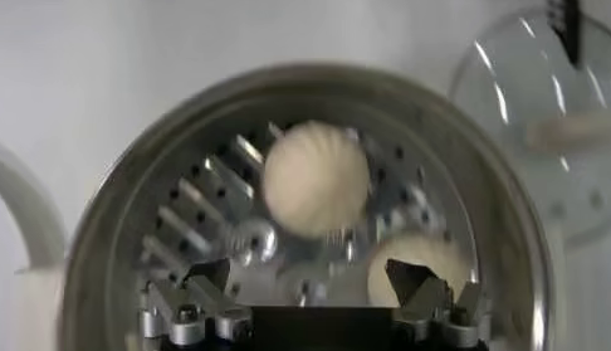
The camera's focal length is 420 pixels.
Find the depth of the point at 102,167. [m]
I'd say 0.417m.
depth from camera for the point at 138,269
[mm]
I'd say 279mm.
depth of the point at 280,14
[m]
It's roughly 0.458m from the lens.
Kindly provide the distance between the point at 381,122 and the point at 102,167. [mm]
About 285mm, straight-line.
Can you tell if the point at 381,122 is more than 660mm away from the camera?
nope
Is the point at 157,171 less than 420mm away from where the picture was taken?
yep
